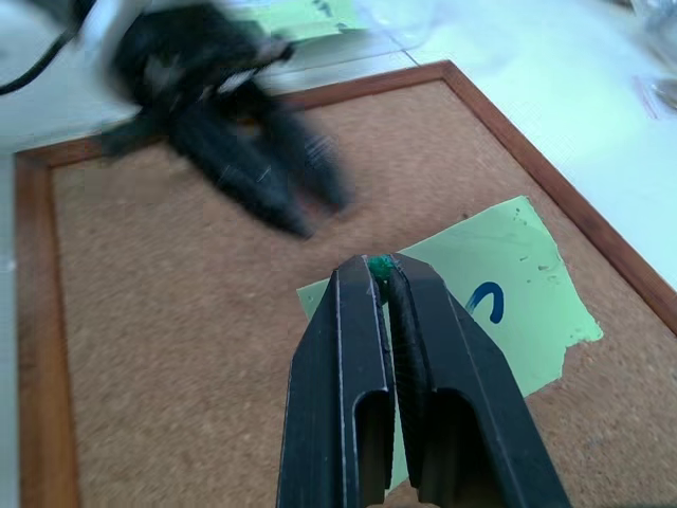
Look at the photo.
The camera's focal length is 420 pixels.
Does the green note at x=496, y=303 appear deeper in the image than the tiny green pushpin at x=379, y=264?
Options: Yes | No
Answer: Yes
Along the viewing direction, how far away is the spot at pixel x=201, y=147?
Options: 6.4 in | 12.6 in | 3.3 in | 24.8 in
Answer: 6.4 in
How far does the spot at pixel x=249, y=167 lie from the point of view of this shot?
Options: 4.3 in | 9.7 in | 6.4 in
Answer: 6.4 in
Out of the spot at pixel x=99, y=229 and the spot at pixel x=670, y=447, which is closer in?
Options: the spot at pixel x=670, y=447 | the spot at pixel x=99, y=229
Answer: the spot at pixel x=670, y=447
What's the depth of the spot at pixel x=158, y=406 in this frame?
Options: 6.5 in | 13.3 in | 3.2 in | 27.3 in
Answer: 6.5 in
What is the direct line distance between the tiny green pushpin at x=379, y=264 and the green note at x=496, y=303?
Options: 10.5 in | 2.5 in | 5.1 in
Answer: 5.1 in
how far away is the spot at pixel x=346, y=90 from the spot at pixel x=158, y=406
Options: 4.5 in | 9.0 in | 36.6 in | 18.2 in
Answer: 9.0 in
